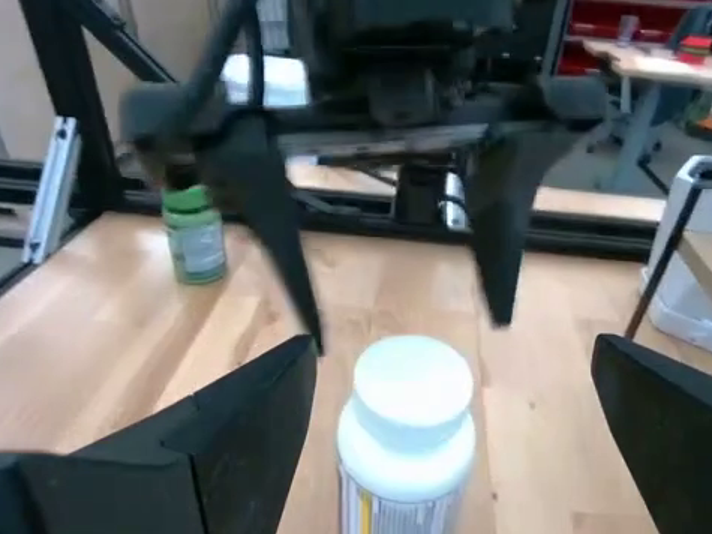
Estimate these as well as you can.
point (445, 501) distance from viewpoint: 20.5 cm
point (468, 278) distance from viewpoint: 49.3 cm
point (519, 468) distance from viewpoint: 31.2 cm
point (486, 453) distance from viewpoint: 32.1 cm
point (318, 120) distance from viewpoint: 18.2 cm
point (442, 345) distance from viewpoint: 22.1 cm
sensor-to-point (131, 200) distance: 58.3 cm
